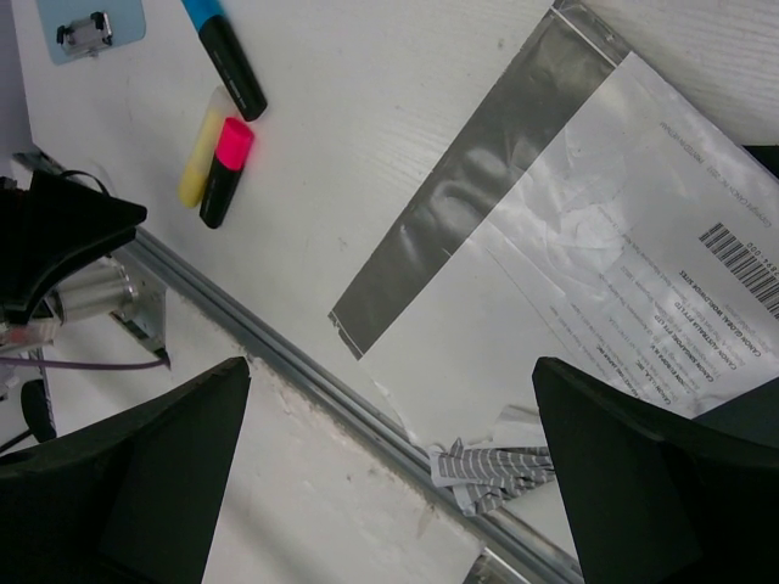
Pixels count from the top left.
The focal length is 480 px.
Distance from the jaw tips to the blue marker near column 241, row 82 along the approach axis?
265 millimeters
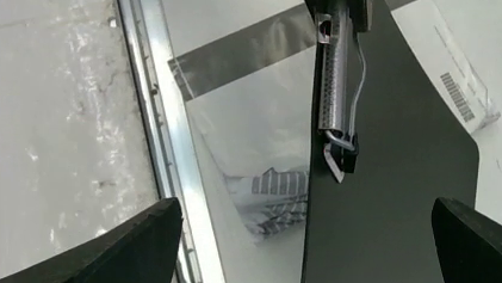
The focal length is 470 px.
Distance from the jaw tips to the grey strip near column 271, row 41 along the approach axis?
277 millimeters
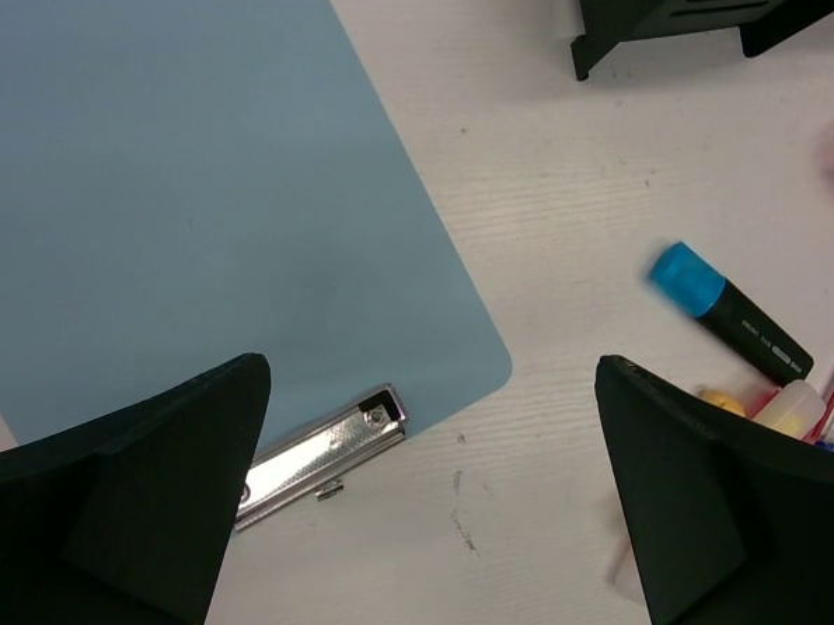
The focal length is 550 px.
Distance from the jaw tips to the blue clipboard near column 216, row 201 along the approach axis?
117 millimeters
